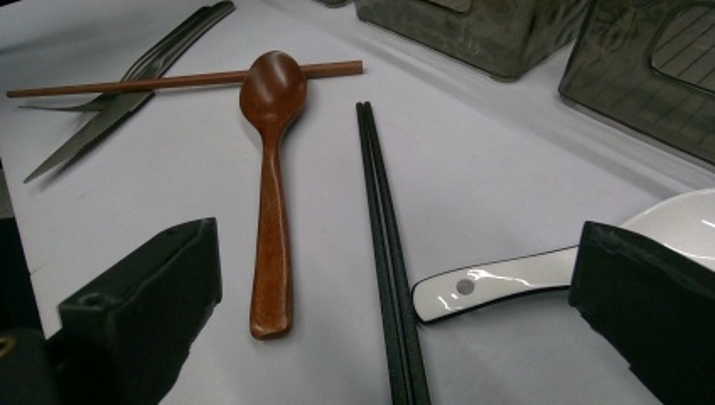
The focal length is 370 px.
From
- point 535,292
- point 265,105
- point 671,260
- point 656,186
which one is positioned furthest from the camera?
point 265,105

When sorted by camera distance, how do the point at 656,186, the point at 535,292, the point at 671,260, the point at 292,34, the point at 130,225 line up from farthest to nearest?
the point at 292,34 → the point at 130,225 → the point at 656,186 → the point at 535,292 → the point at 671,260

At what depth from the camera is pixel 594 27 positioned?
171 mm

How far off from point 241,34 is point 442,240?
0.25m

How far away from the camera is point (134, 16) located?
357mm

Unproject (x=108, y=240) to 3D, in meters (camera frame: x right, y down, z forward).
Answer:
(-0.121, 0.018, 0.177)

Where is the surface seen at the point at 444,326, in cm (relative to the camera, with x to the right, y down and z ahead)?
(3.2, 4.5, 13.3)

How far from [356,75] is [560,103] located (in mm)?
125

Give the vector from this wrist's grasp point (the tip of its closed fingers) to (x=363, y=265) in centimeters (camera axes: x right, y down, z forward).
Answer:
(-0.6, 2.0, 4.0)

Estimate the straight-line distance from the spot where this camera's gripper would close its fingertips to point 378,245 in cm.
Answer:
4.5

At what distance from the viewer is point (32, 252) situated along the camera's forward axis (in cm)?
17.8

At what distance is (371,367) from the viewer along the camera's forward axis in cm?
12.6

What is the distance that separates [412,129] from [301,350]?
0.422 feet

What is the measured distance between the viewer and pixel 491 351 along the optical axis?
4.93 inches

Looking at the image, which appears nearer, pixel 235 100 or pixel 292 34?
pixel 235 100

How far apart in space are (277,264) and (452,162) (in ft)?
0.32

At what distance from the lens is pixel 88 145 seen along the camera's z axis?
22.8cm

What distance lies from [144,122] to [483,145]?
0.692ft

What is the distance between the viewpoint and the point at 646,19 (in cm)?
15.4

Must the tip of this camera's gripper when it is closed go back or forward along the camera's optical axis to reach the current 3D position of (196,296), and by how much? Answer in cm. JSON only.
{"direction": "back", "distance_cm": 3.8}

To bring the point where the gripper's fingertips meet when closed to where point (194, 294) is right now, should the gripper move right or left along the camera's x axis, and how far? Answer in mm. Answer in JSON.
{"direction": "left", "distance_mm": 41}

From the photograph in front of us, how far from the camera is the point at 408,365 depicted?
12.3 centimetres

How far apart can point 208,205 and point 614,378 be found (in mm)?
180

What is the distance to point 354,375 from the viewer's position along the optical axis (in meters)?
0.12

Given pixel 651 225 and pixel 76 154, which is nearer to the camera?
pixel 651 225

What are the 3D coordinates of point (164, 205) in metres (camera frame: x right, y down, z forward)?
(-0.099, 0.001, 0.188)

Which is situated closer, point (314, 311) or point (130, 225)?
point (314, 311)
